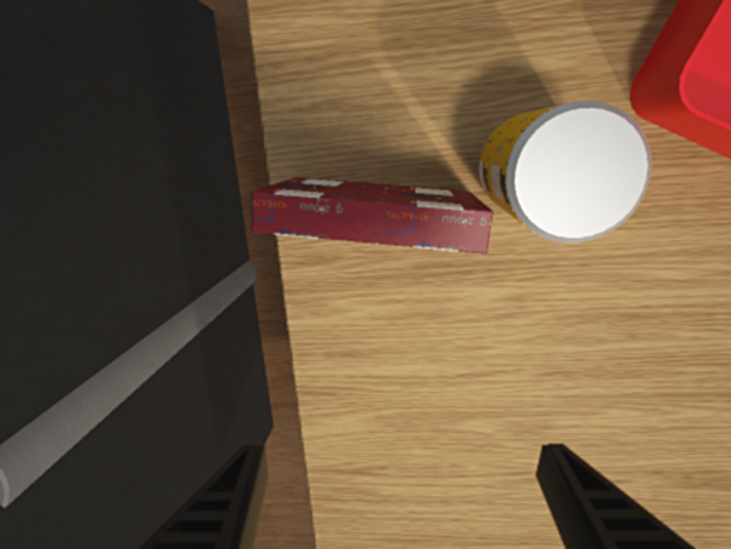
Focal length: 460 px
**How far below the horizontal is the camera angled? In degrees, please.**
approximately 73°

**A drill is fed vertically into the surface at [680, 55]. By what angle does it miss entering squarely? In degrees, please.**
approximately 90°

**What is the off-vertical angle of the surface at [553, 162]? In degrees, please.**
approximately 90°

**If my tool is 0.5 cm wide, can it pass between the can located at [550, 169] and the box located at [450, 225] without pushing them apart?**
yes

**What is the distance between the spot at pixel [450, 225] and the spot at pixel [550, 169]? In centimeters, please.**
approximately 5.9 cm

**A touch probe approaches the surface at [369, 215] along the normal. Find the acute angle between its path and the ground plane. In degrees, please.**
approximately 90°

